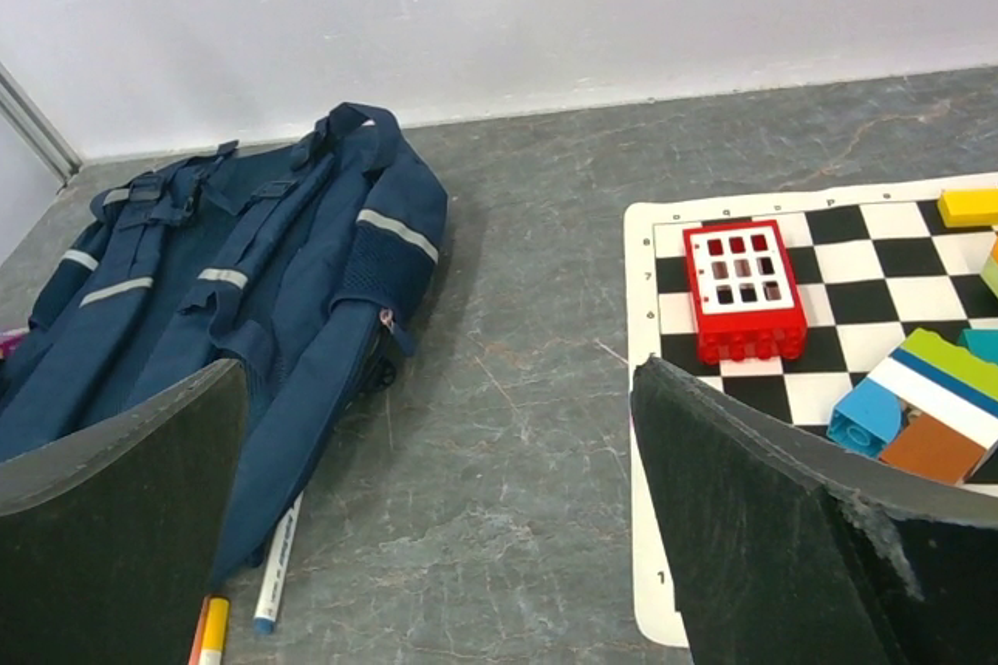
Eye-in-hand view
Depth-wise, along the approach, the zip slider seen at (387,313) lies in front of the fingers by 19.8 centimeters.
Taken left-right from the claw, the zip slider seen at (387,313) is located 3.8 centimeters left.
